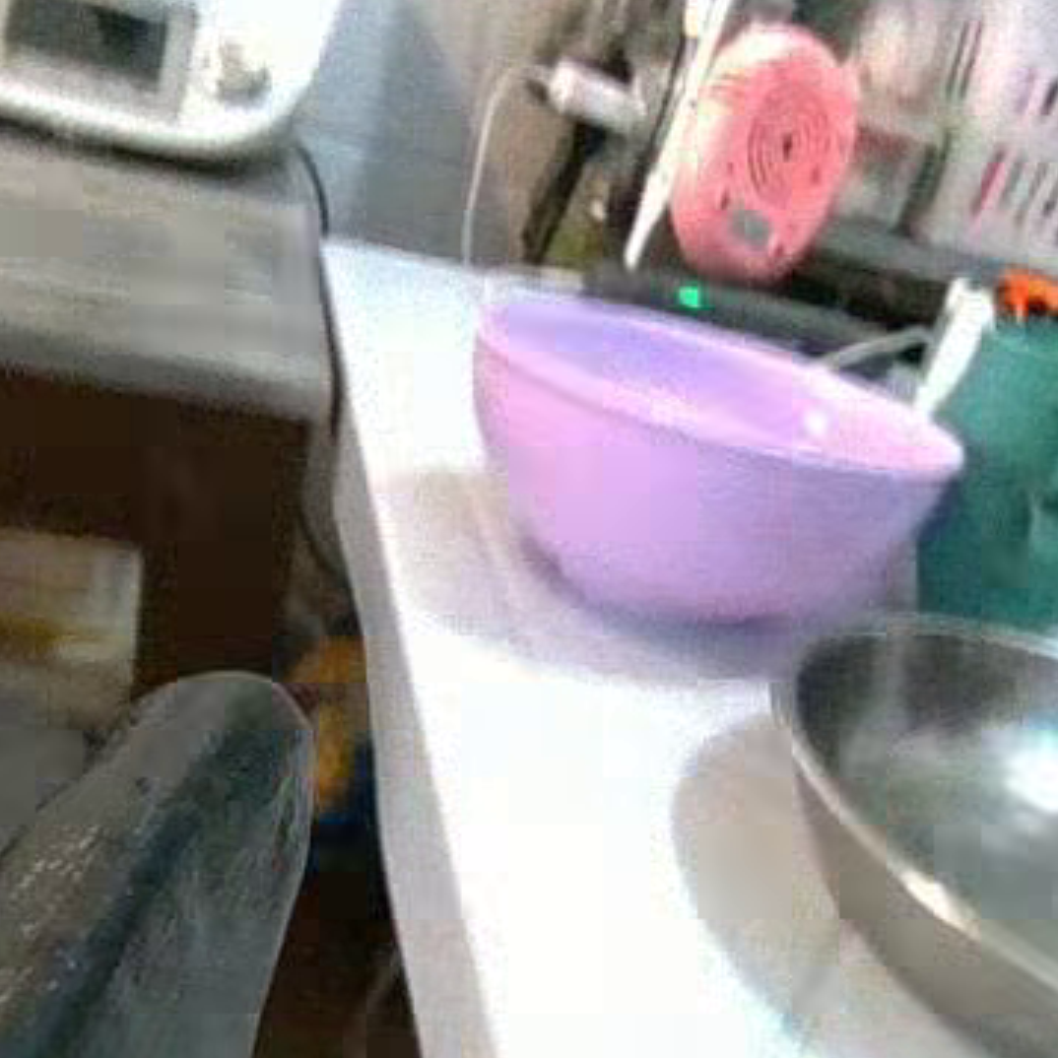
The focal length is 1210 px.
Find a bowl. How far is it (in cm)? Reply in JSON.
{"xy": [698, 474], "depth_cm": 28.8}
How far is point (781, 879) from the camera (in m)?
0.243
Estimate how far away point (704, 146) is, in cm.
72.1
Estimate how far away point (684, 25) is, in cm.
77.2
